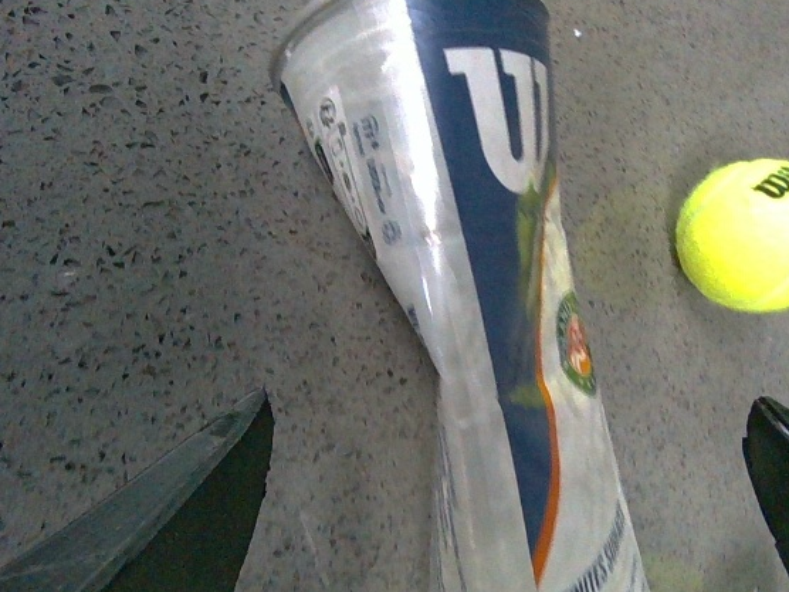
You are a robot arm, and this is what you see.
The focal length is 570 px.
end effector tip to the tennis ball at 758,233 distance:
17.1 centimeters
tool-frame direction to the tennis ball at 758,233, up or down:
down
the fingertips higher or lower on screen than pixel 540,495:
higher
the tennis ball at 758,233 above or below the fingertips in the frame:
above
